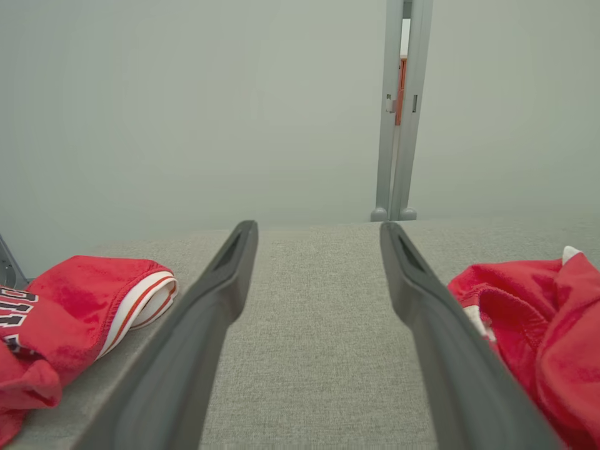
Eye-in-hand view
Can you tell how far the spot at (239, 395) is from the camera in cm? Format: JSON

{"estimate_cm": 21.8}

Checking: how far is the spot at (385, 132) from my camera right now in cm? Format: JSON

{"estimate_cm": 64.8}

Which one is closer up, the spot at (465, 236) or the spot at (157, 179)? Format: JSON

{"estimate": "spot at (465, 236)"}

